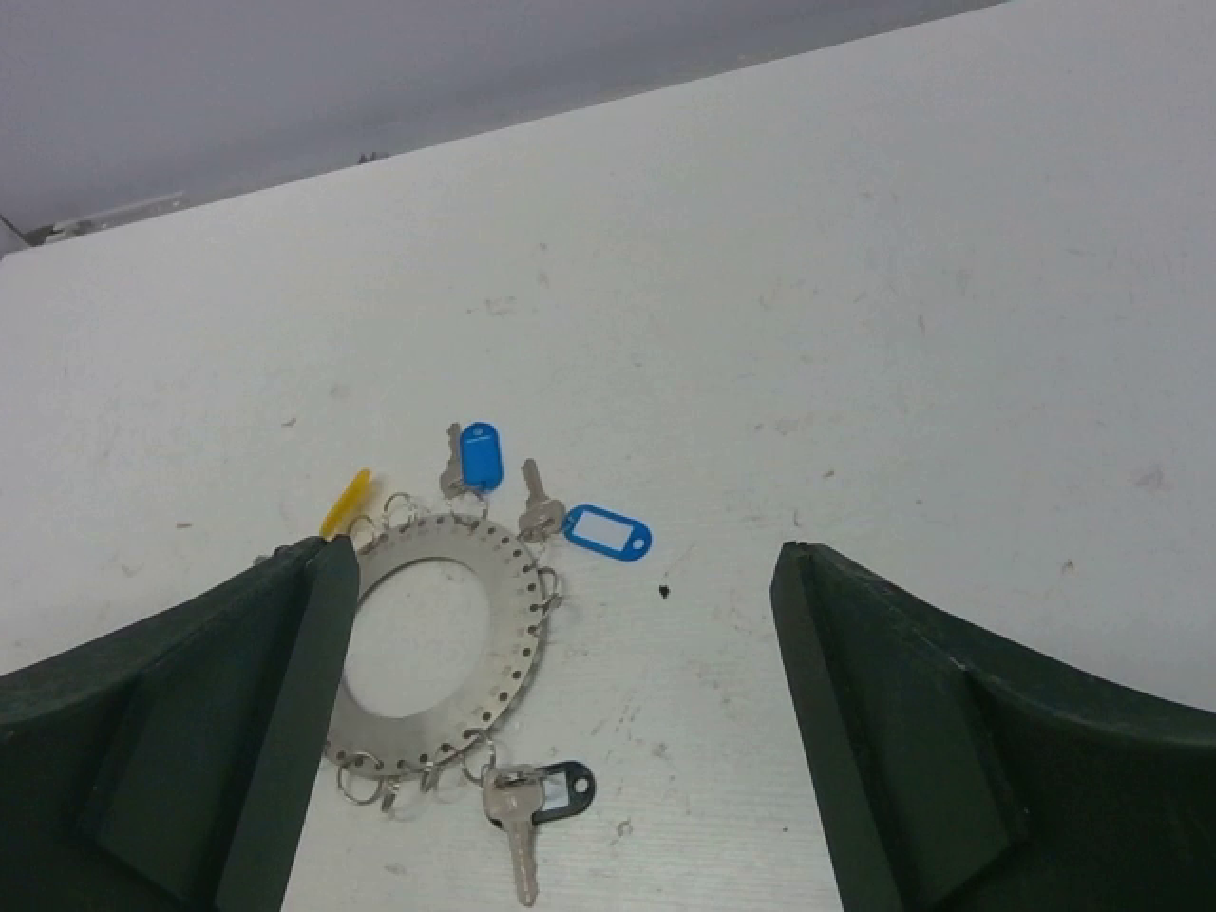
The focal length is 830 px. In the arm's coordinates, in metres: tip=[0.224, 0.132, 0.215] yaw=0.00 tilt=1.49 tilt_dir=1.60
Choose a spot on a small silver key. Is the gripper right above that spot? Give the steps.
Small silver key: at (542, 508)
Where the gripper would land: (755, 811)
Offset right in the image ≈ -0.094 m
Offset up in the image ≈ 0.158 m
Image right, in the arm's axes = (cos(yaw), sin(yaw)) = (cos(0.00), sin(0.00)) = (1.000, 0.000)
Image up, in the arm's axes = (-sin(yaw), cos(yaw)) = (0.000, 1.000)
Move = offset right × image right + offset up × image up = -0.094 × (1.000, 0.000) + 0.158 × (0.000, 1.000) = (-0.094, 0.158) m
Target = tip + move = (0.224, 0.132) + (-0.094, 0.158) = (0.130, 0.290) m
Distance to move = √((-0.094)² + 0.158²) = 0.184 m
Lined up (within 0.02 m)? 0.184 ≥ 0.02, so no
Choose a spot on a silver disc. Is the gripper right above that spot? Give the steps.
Silver disc: at (409, 741)
Where the gripper would land: (755, 811)
Offset right in the image ≈ -0.154 m
Offset up in the image ≈ 0.040 m
Image right, in the arm's axes = (cos(yaw), sin(yaw)) = (cos(0.00), sin(0.00)) = (1.000, 0.000)
Image up, in the arm's axes = (-sin(yaw), cos(yaw)) = (0.000, 1.000)
Move = offset right × image right + offset up × image up = -0.154 × (1.000, 0.000) + 0.040 × (0.000, 1.000) = (-0.154, 0.040) m
Target = tip + move = (0.224, 0.132) + (-0.154, 0.040) = (0.070, 0.172) m
Distance to move = √((-0.154)² + 0.040²) = 0.159 m
Lined up (within 0.02 m)? 0.159 ≥ 0.02, so no
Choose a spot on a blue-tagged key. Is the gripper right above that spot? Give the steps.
Blue-tagged key: at (481, 441)
Where the gripper would land: (755, 811)
Offset right in the image ≈ -0.132 m
Offset up in the image ≈ 0.210 m
Image right, in the arm's axes = (cos(yaw), sin(yaw)) = (cos(0.00), sin(0.00)) = (1.000, 0.000)
Image up, in the arm's axes = (-sin(yaw), cos(yaw)) = (0.000, 1.000)
Move = offset right × image right + offset up × image up = -0.132 × (1.000, 0.000) + 0.210 × (0.000, 1.000) = (-0.132, 0.210) m
Target = tip + move = (0.224, 0.132) + (-0.132, 0.210) = (0.092, 0.342) m
Distance to move = √((-0.132)² + 0.210²) = 0.248 m
Lined up (within 0.02 m)? 0.248 ≥ 0.02, so no
